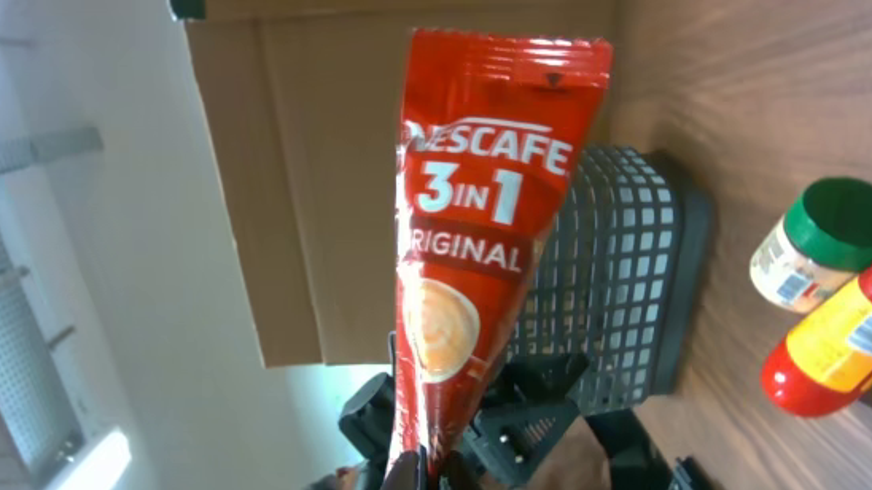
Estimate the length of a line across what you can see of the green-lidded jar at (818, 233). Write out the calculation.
Physical span ~ 6.0 cm
Opposite edges: (793, 204), (854, 275)
Span in pixels = sqrt((854 - 793)**2 + (275 - 204)**2) = 94 px
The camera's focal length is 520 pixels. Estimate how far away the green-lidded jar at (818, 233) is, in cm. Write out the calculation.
Distance from the camera = focal length * physical span / span in pixels = 520 * 6.0 / 94 = 33.2 cm
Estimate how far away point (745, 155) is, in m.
0.52
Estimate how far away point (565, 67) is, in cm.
9.2
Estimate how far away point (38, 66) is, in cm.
229.3
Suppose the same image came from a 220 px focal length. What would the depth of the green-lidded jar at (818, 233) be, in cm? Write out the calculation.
Distance from the camera = focal length * physical span / span in pixels = 220 * 6.0 / 94 = 14.0 cm
